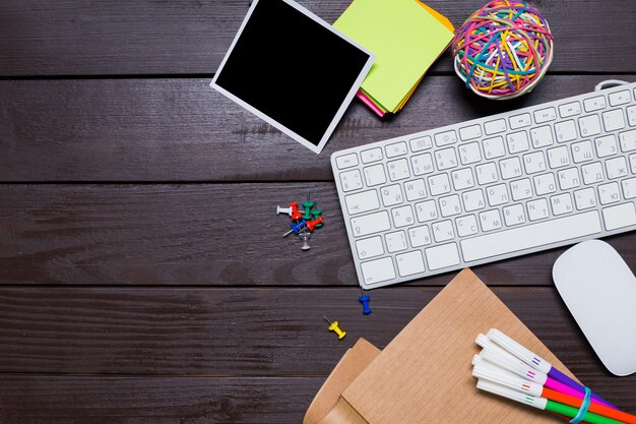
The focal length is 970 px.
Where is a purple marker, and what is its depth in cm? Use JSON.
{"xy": [538, 363], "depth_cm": 74.1}
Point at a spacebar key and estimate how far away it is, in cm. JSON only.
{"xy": [530, 236], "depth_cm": 76.8}
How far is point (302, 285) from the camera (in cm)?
79.2
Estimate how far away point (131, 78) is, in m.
0.80
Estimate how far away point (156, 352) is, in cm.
79.6
